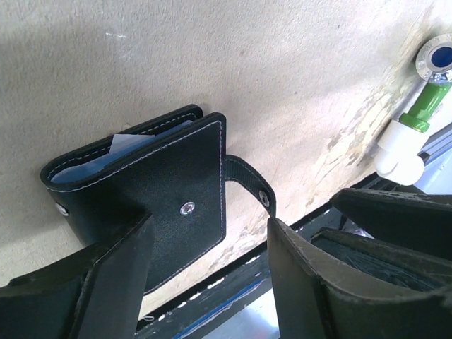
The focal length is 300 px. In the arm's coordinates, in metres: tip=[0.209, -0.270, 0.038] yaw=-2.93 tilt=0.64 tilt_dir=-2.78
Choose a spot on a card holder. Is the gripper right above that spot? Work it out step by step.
Card holder: at (165, 179)
Going straight down, the gripper lands at: (190, 200)
Gap right in the image ≈ -0.012 m
Gap up in the image ≈ 0.022 m
Image right, in the arm's axes = (cos(yaw), sin(yaw)) = (cos(-2.93), sin(-2.93)) = (-0.978, -0.210)
Image up, in the arm's axes = (-sin(yaw), cos(yaw)) = (0.210, -0.978)
Move = gap right · image right + gap up · image up = -0.012 · (-0.978, -0.210) + 0.022 · (0.210, -0.978) = (0.016, -0.019) m
Goal = tip + move = (0.209, -0.270) + (0.016, -0.019) = (0.225, -0.289) m
Length of the move = √(0.016² + (-0.019)²) = 0.025 m
Lined up (within 0.02 m)? 0.025 ≥ 0.02, so no
